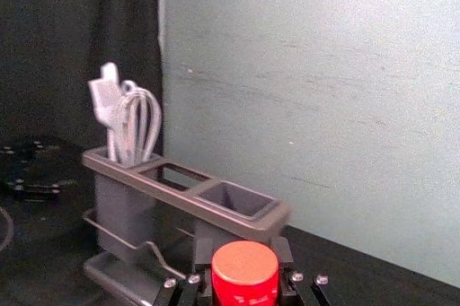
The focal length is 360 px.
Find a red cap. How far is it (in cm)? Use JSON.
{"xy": [245, 282], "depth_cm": 12.4}
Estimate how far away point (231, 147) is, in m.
0.974
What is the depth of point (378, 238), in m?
0.805
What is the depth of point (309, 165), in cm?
86.1
